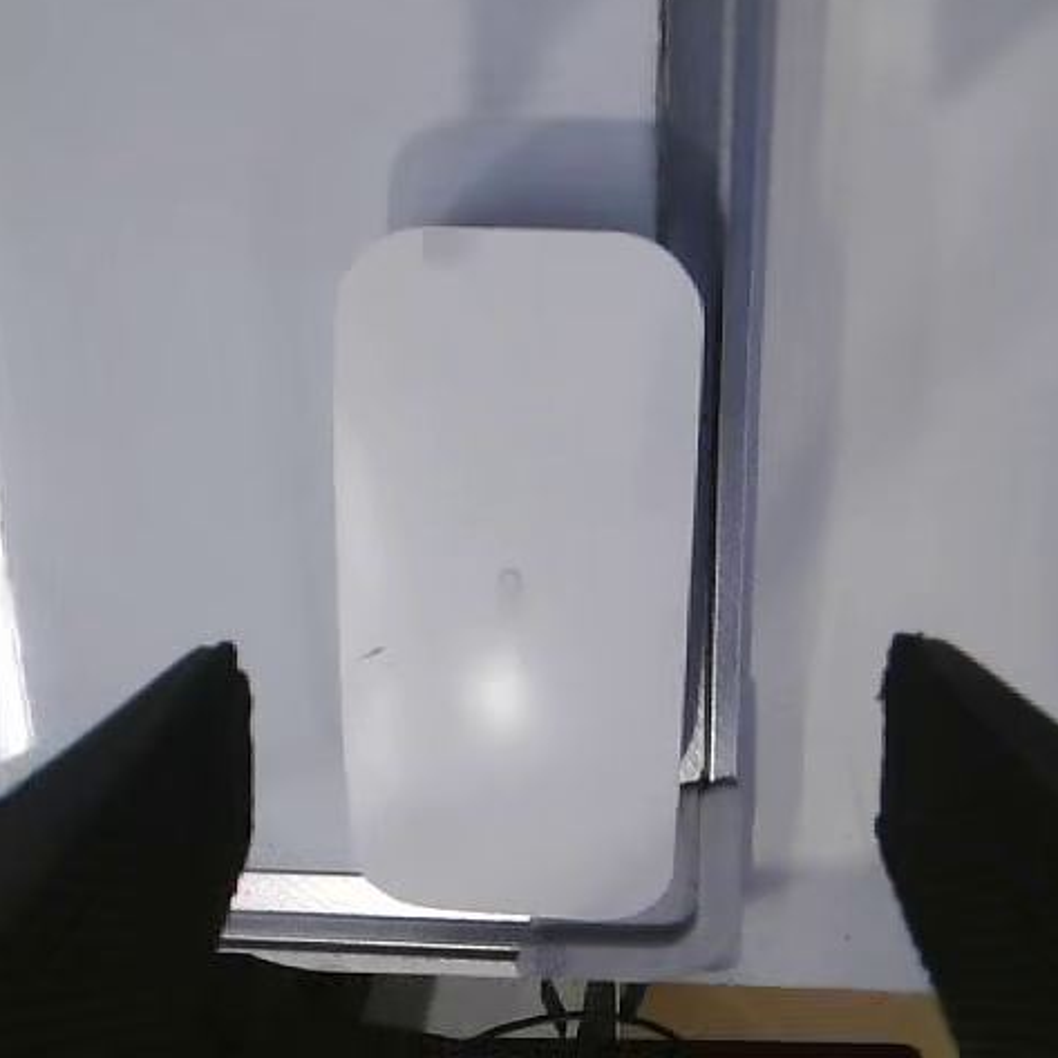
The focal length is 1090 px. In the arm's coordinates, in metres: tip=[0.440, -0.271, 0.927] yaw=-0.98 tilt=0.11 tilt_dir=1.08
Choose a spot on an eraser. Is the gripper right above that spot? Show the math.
Eraser: pixel (517, 578)
Spot straight below the gripper: (574, 495)
Error right in the picture ≈ -0.010 m
Error up in the picture ≈ -0.015 m
Picture right, in the arm's axes = (cos(yaw), sin(yaw)) = (cos(-0.98), sin(-0.98)) = (0.557, -0.830)
Picture up, in the arm's axes = (-sin(yaw), cos(yaw)) = (0.830, 0.557)
Move = error right × picture right + error up × picture up = -0.010 × (0.557, -0.830) + (-0.015) × (0.830, 0.557) = (-0.018, 0.000) m
Goal = tip + move = (0.440, -0.271) + (-0.018, 0.000) = (0.422, -0.271) m
Length of the move = √((-0.018)² + 0.000²) = 0.018 m
Lined up (within 0.02 m)? 0.018 < 0.02, so yes
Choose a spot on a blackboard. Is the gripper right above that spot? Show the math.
Blackboard: pixel (119, 430)
Spot straight below the gripper: (574, 495)
Error right in the picture ≈ -0.096 m
Error up in the picture ≈ -0.002 m
Picture right, in the arm's axes = (cos(yaw), sin(yaw)) = (cos(-0.98), sin(-0.98)) = (0.557, -0.830)
Picture up, in the arm's axes = (-sin(yaw), cos(yaw)) = (0.830, 0.557)
Move = error right × picture right + error up × picture up = -0.096 × (0.557, -0.830) + (-0.002) × (0.830, 0.557) = (-0.055, 0.079) m
Goal = tip + move = (0.440, -0.271) + (-0.055, 0.079) = (0.385, -0.192) m
Length of the move = √((-0.055)² + 0.079²) = 0.096 m
Lined up (within 0.02 m)? 0.096 ≥ 0.02, so no
